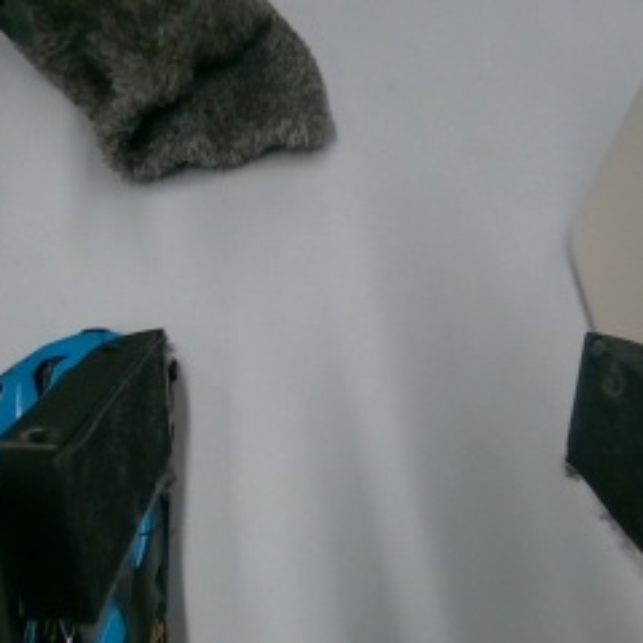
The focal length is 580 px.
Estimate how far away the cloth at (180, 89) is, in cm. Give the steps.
Real size ~ 14.6 cm
Opposite edges: (62, 89), (322, 89)
Apparent size = 322 - 62 = 260 px
Depth = focal length * real size / apparent size = 580 * 14.6 / 260 = 32.6 cm
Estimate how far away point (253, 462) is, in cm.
23.1
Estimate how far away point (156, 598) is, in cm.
19.6
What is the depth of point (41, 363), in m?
0.23
